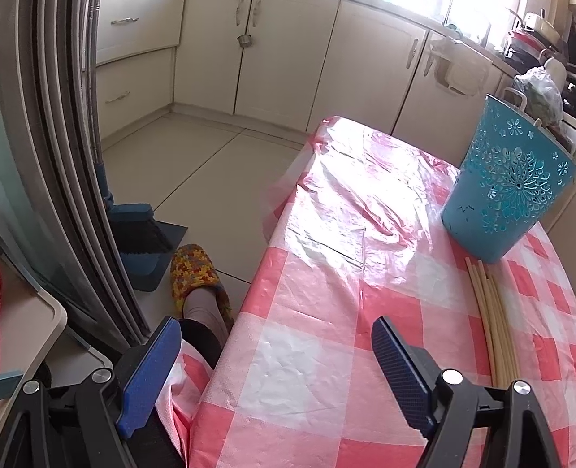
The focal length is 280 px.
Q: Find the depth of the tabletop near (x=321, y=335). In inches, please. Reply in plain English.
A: Roughly 6.1 in from the viewpoint.
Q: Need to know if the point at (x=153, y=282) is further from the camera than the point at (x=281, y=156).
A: no
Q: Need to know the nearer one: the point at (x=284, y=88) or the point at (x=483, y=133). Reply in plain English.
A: It looks like the point at (x=483, y=133) is nearer.
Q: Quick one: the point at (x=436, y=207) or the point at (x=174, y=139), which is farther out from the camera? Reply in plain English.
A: The point at (x=174, y=139) is further away.
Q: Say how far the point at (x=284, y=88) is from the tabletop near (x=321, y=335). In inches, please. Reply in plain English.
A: Around 47.6 in.
